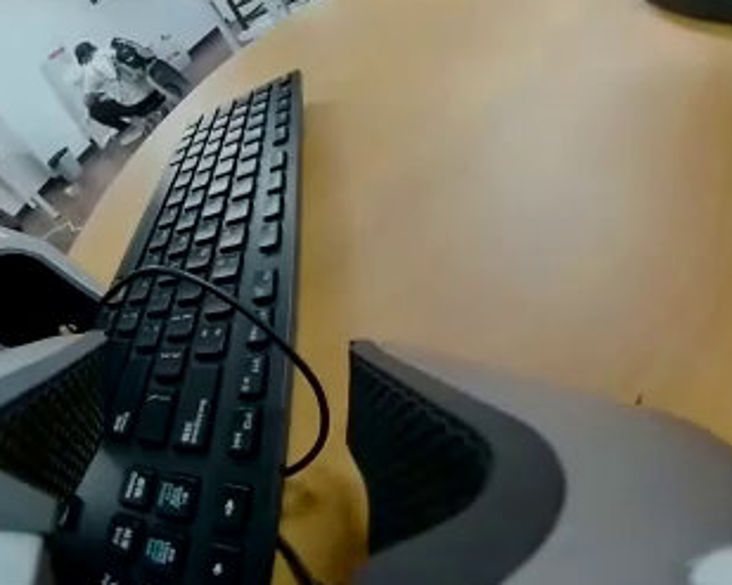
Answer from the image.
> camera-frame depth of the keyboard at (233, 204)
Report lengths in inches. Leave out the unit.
8.5
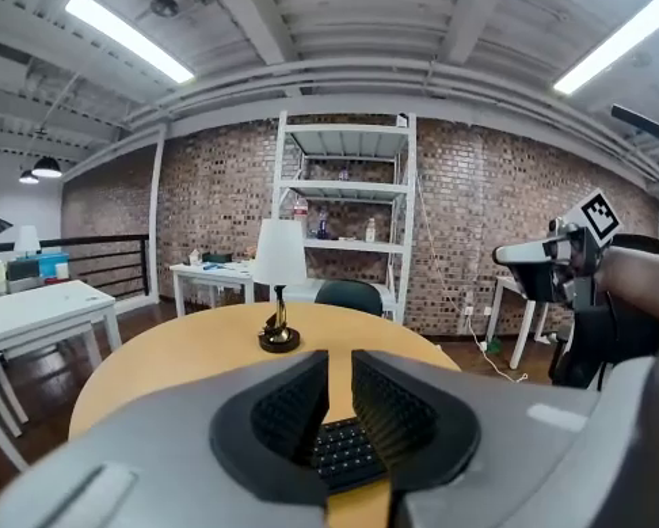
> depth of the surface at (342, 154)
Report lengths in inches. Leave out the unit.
72.2
